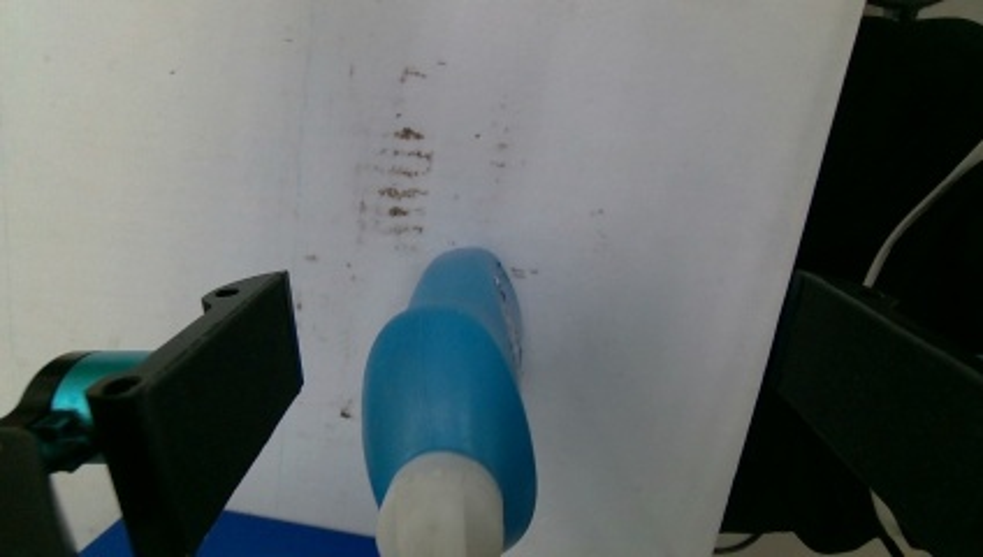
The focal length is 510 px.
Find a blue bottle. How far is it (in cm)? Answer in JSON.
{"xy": [446, 425], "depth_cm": 14.3}
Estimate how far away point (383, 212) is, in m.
0.30
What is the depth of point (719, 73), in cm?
28.4
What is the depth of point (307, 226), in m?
0.31
